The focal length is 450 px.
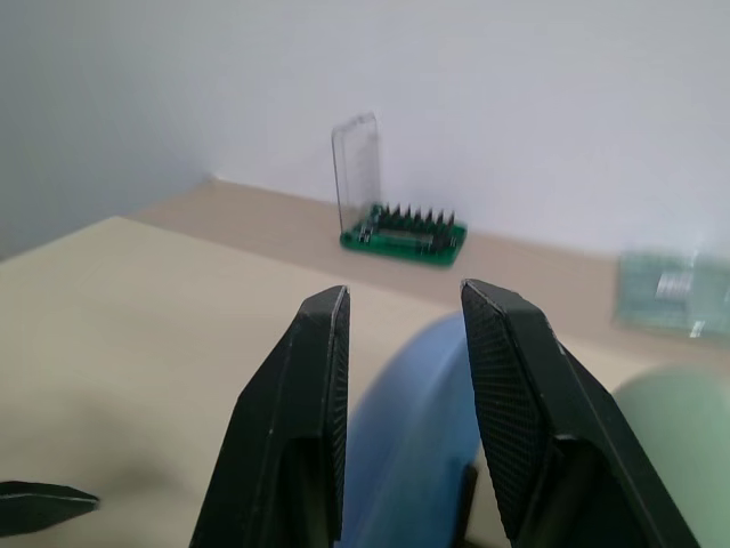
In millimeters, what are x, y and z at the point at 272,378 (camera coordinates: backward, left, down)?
(-67, 13, 16)

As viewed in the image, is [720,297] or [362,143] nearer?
[720,297]

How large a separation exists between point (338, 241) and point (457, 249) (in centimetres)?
16.4

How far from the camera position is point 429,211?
633 millimetres

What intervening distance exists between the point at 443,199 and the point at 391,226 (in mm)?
88

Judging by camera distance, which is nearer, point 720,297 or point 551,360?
point 551,360

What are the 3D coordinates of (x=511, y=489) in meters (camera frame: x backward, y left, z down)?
(-0.069, -0.023, 0.033)

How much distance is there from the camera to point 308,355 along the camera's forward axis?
6.9 cm

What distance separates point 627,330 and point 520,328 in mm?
456

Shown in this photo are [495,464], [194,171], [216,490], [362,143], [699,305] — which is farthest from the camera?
[194,171]

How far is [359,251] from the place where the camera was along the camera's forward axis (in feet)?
1.974

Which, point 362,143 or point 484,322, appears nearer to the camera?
point 484,322

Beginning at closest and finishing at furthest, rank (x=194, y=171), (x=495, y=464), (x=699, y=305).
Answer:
(x=495, y=464) → (x=699, y=305) → (x=194, y=171)

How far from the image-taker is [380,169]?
2.163ft

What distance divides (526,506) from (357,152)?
60.3 centimetres

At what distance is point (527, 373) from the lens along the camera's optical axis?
0.211 ft

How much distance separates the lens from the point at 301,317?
77mm

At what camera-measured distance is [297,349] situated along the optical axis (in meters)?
0.070

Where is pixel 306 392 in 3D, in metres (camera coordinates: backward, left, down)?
(-0.064, 0.007, 0.017)

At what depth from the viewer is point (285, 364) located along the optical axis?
68mm

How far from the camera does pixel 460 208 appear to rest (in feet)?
2.077

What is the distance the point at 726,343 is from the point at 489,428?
487 mm

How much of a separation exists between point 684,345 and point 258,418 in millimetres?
496
